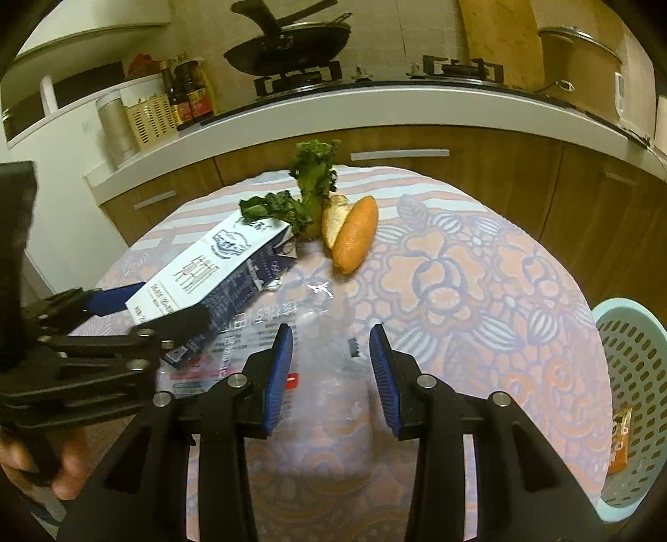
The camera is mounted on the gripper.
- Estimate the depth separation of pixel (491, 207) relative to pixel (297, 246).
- 14.2 centimetres, approximately.
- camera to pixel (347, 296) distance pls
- Maybe 18.5 centimetres.
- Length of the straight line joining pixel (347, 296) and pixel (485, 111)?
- roughly 31.8 centimetres
